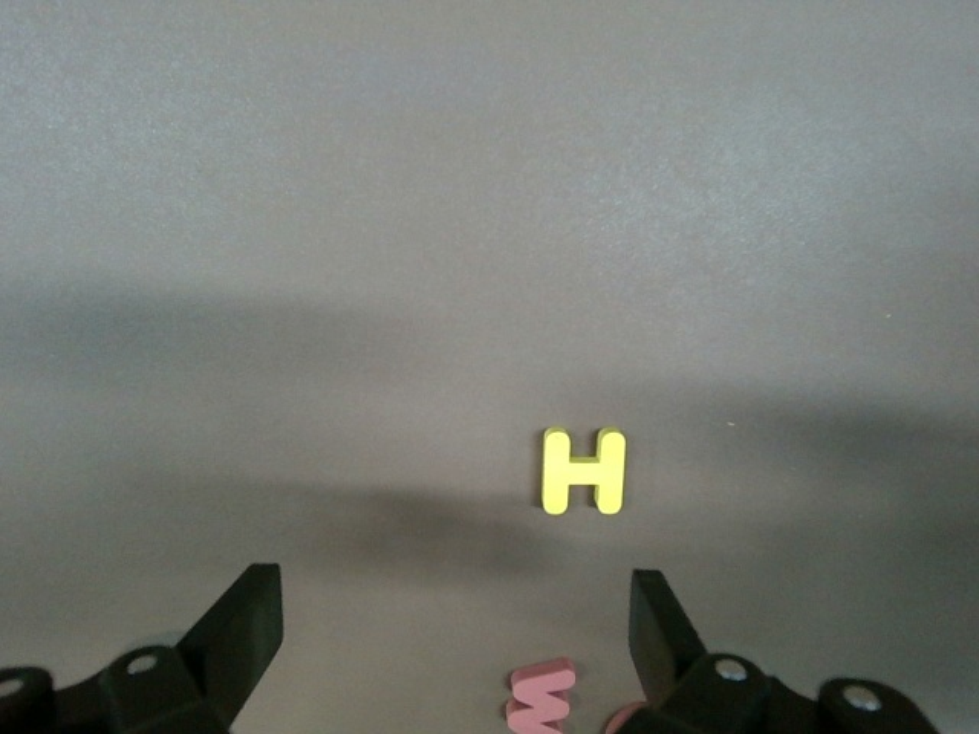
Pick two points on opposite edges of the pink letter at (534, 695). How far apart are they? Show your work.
Actual span ≈ 2.3 cm
Edge pixels: (511, 695), (568, 695)
Span in pixels = 568 − 511 = 57 px
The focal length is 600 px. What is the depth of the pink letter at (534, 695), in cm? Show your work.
Distance from the camera = focal length × actual span / span in pixels = 600 × 2.3 / 57 = 24.2 cm
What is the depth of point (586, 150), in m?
0.20
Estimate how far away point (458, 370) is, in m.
0.21
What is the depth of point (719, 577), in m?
0.23
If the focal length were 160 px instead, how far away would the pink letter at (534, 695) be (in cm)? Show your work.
Distance from the camera = focal length × actual span / span in pixels = 160 × 2.3 / 57 = 6.5 cm
